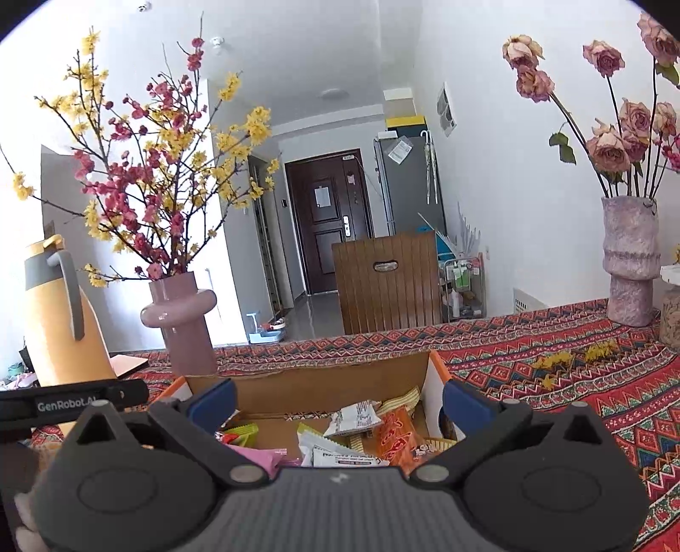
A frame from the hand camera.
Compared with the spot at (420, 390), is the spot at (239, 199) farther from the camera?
yep
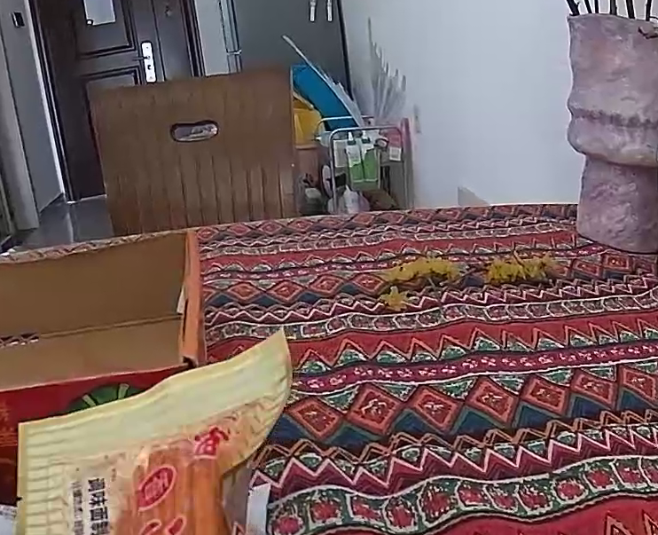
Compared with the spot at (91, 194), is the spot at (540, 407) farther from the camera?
nope
